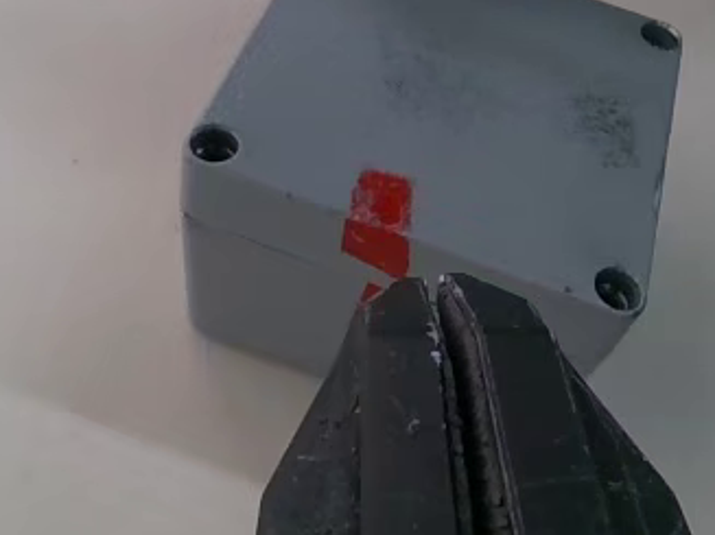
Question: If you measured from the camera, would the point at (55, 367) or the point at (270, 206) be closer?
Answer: point at (270, 206)

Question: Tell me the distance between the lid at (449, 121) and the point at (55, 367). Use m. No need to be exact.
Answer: 0.08

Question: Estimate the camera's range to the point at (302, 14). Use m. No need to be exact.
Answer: 0.14

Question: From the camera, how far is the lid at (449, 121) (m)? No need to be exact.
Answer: 0.13

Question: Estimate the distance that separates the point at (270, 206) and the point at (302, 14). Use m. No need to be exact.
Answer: 0.04

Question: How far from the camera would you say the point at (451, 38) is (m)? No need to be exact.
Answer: 0.14

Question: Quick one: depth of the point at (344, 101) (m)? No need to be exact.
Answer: 0.13

